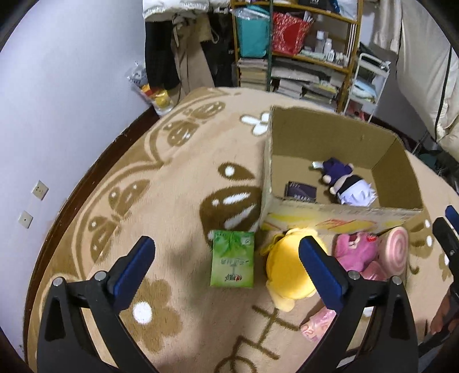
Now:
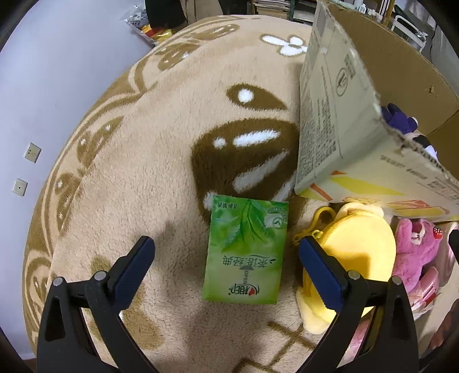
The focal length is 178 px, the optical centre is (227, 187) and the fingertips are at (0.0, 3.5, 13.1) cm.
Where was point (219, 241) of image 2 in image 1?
[218, 251]
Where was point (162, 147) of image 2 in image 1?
[180, 204]
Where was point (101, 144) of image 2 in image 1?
[133, 199]
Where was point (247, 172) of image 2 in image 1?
[231, 217]
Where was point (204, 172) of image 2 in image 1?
[207, 218]
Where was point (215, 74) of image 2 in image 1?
[209, 154]
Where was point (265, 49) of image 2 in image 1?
[243, 130]
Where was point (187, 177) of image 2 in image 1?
[197, 221]
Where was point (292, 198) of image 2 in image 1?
[258, 230]
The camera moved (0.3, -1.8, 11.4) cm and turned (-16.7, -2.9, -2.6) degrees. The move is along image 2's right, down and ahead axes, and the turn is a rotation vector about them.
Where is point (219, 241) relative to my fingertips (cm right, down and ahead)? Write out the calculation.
Same point in image 1: (218, 251)
Lens distortion: too large to triangulate
Estimated depth ≈ 10.9 cm
Right of the camera = (x − centre x) × depth / focal length = (219 − 227) × 10.9 / 178 = -0.5 cm
Down from the camera = (y − centre y) × depth / focal length = (241 − 187) × 10.9 / 178 = 3.3 cm
Offset = (right, down, depth) − fingertips = (-0.5, 3.3, 10.9) − (0.0, 3.5, 13.1) = (-0.5, -0.2, -2.2) cm
Would closing now pinch that exact spot? yes
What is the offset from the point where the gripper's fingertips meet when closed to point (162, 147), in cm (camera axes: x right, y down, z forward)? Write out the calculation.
Same point in image 1: (180, 204)
Lens distortion: too large to triangulate
Estimated depth ≈ 15.9 cm
Right of the camera ≈ -6.2 cm
Down from the camera ≈ -3.8 cm
Offset = (right, down, depth) − fingertips = (-6.2, -3.8, 15.9) − (0.0, 3.5, 13.1) = (-6.2, -7.3, 2.8) cm
Would closing now pinch that exact spot? no
